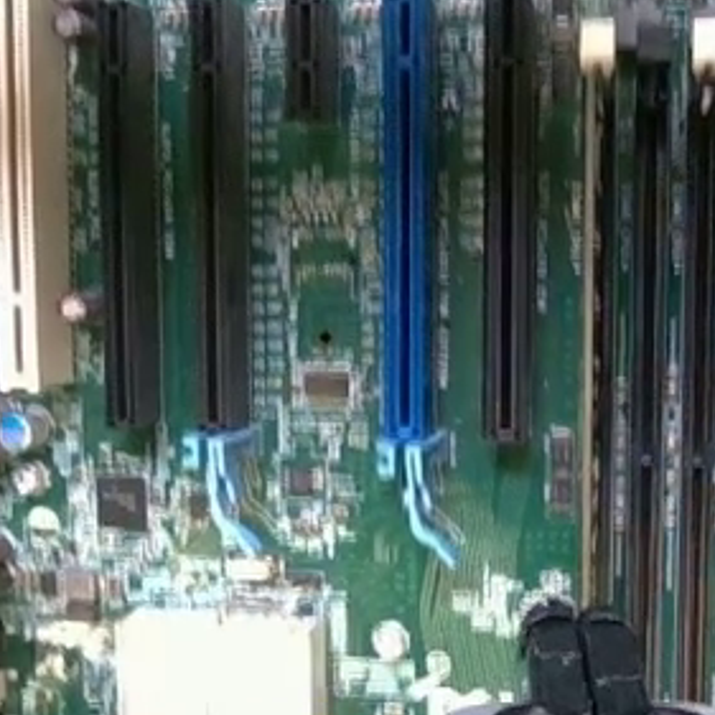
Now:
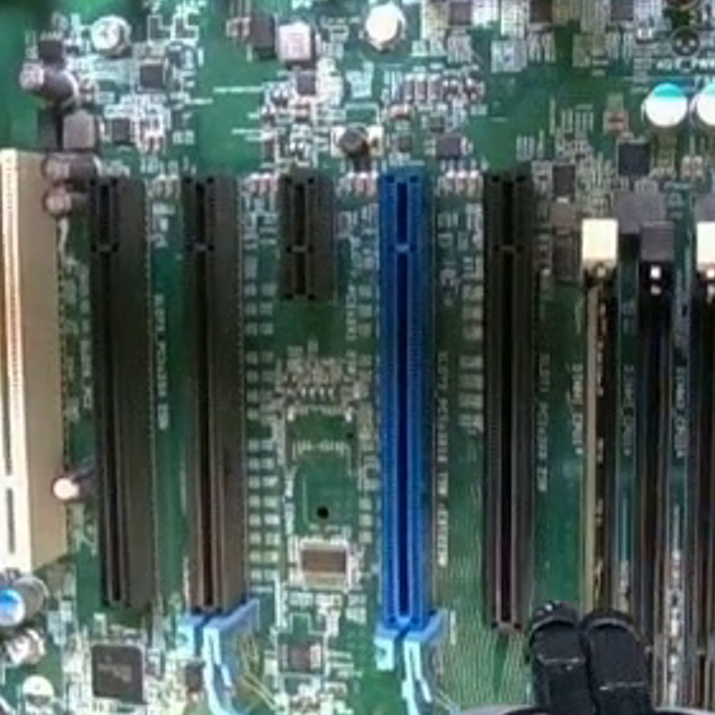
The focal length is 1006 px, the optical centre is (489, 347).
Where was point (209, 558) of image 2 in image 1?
[214, 377]
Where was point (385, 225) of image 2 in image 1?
[388, 39]
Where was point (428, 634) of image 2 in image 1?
[429, 445]
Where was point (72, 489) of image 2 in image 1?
[79, 310]
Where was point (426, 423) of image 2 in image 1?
[427, 242]
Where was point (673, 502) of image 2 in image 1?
[669, 315]
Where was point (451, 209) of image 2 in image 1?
[453, 30]
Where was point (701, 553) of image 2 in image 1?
[697, 366]
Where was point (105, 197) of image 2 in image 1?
[114, 20]
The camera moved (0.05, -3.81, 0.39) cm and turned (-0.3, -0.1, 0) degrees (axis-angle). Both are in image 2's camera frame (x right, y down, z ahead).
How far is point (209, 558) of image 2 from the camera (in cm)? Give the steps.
Match in image 1: (214, 377)
Lens distortion: small
Corrected for the turn = (214, 377) rotated by (0.3, 0.1, 0) degrees = (216, 372)
Shift in y = 372 - 558 = -186 px
Pixels from centre = 372 - 347 = 25 px
Depth = (focal length * move down - pixels from centre * move ahead) / shift = (1006 * (-3.81) - 25 * 0.39) / (-186) = (-3832.86 - 9.75) / (-186) = -3842.61 / (-186) = 20.7 cm
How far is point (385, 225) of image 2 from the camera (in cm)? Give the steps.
Match in image 1: (388, 39)
Lens distortion: small
Corrected for the turn = (388, 39) rotated by (0.3, 0.1, 0) degrees = (390, 33)
Shift in y = 33 - 225 = -192 px
Pixels from centre = 33 - 347 = -314 px
Depth = (focal length * move down - pixels from centre * move ahead) / shift = (1006 * (-3.81) - (-314) * 0.39) / (-192) = (-3832.86 - (-122.46)) / (-192) = -3710.4 / (-192) = 19.3 cm
